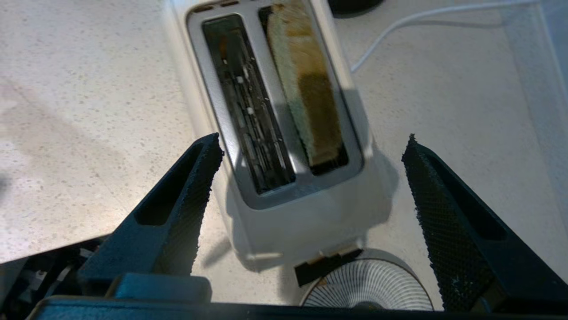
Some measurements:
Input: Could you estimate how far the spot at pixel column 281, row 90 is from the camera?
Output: ~206 mm.
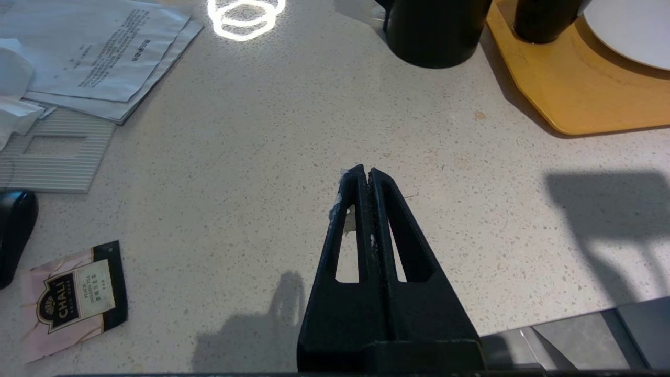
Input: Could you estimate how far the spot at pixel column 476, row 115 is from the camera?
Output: ~428 mm.
